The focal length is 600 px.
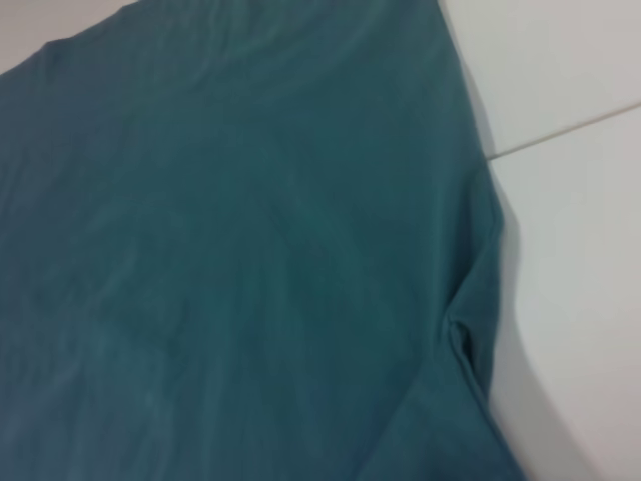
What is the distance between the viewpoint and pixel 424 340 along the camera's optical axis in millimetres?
249

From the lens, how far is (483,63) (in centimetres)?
32.8

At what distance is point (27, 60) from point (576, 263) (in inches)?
22.24

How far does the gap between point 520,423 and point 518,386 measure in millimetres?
14

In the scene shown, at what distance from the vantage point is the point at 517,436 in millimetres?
216

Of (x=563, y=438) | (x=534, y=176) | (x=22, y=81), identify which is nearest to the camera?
(x=563, y=438)

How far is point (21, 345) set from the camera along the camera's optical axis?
14.18 inches

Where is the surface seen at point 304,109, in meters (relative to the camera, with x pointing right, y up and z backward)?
(-0.013, 0.081, -0.371)

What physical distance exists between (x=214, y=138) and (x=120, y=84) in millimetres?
146

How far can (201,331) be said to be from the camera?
305 mm

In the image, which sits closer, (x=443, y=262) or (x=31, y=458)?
(x=443, y=262)

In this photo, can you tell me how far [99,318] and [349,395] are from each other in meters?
0.167

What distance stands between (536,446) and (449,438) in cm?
3.0

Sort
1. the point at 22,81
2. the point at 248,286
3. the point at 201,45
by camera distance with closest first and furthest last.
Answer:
the point at 248,286, the point at 201,45, the point at 22,81

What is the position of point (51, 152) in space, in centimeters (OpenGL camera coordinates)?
(-21.4, 7.0, -47.6)

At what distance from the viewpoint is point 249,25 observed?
0.455 m

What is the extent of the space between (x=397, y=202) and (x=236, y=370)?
0.111m

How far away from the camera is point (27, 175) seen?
0.471m

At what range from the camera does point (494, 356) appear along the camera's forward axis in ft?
0.773

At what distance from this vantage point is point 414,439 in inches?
8.97

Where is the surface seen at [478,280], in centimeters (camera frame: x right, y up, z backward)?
(6.4, -1.5, -25.5)

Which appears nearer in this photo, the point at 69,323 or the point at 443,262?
the point at 443,262

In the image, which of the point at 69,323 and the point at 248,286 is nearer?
the point at 248,286
